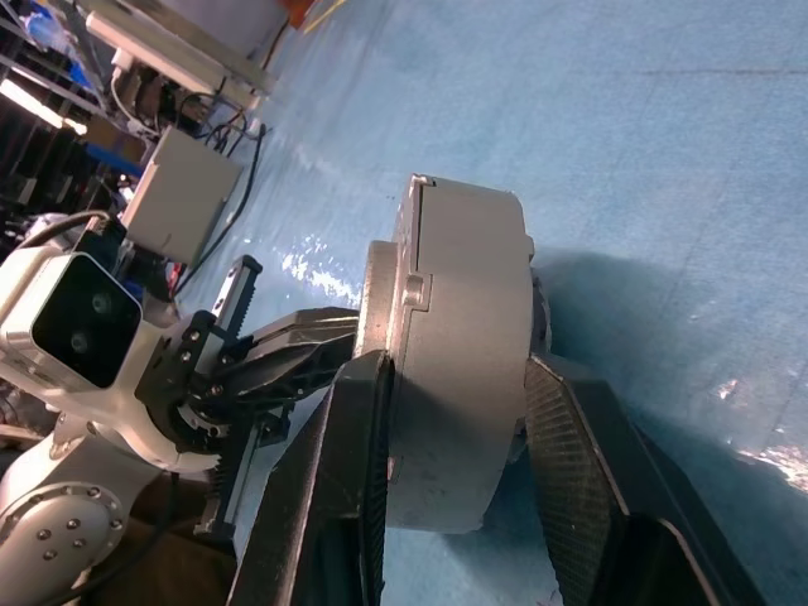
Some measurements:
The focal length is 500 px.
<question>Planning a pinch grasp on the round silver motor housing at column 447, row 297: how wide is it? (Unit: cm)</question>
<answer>3.6</answer>
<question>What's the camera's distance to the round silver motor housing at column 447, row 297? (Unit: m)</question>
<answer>0.096</answer>
